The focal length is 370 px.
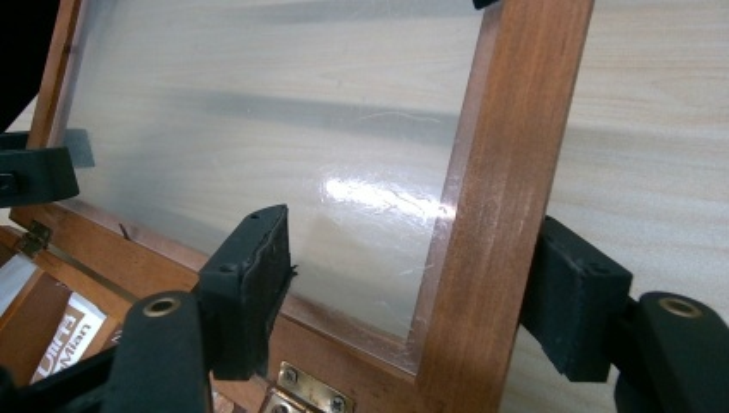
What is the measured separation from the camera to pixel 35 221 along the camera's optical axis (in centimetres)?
18.7

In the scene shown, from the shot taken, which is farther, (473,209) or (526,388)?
(526,388)

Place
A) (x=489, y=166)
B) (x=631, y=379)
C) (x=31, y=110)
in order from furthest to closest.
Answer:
(x=31, y=110) → (x=489, y=166) → (x=631, y=379)

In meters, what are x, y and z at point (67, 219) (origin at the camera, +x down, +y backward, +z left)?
(0.006, -0.176, 0.140)

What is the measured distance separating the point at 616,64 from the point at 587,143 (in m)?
0.04

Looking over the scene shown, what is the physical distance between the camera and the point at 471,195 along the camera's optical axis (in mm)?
86

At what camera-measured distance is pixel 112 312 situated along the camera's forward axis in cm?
12.2

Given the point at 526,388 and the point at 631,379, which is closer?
the point at 631,379

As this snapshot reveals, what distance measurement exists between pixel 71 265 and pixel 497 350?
173 mm

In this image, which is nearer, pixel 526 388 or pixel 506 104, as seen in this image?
pixel 506 104

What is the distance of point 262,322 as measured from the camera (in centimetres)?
8.0

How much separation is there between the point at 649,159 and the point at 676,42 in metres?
0.06

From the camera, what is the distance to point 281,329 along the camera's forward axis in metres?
0.09

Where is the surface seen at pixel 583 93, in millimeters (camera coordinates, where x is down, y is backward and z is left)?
(-51, -166, -99)

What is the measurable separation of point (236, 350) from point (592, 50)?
0.20 m

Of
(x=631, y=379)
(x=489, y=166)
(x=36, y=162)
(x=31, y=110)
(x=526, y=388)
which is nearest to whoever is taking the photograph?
(x=631, y=379)

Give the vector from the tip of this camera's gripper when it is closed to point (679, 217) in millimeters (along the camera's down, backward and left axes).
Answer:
(-5, -17, -102)

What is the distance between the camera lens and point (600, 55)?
17.1 cm

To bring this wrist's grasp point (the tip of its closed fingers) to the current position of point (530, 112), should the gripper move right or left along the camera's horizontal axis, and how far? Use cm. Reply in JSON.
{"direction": "right", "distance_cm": 2.8}

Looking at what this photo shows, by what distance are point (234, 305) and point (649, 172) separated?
15.3cm

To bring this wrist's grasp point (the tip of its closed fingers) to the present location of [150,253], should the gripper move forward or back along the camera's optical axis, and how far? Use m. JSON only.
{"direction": "forward", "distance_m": 0.024}

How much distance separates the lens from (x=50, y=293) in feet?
0.54

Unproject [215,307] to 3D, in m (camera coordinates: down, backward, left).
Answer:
(0.019, -0.071, 0.028)

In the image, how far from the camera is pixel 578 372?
7.0 cm

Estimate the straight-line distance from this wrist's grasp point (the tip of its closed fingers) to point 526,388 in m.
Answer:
0.07

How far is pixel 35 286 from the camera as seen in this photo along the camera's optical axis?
0.16 meters

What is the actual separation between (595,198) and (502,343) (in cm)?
9.5
